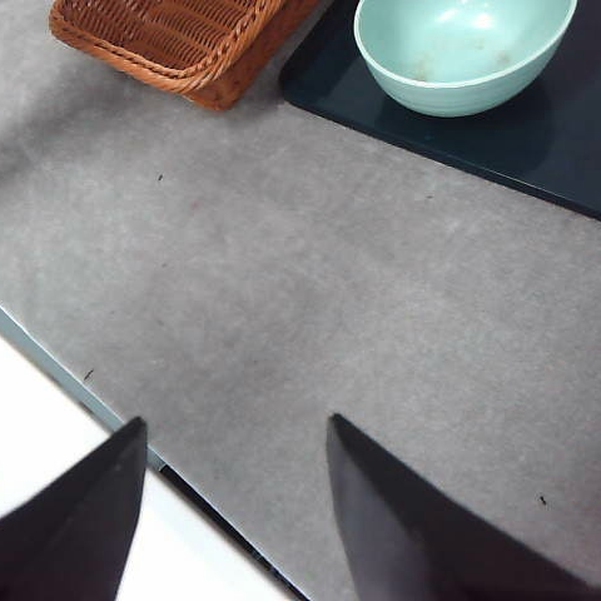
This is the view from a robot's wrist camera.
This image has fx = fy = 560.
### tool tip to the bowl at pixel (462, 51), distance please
I estimate 35.4cm.

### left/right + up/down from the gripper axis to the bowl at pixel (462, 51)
It's 15.2cm to the right and 8.9cm up in the gripper's frame.

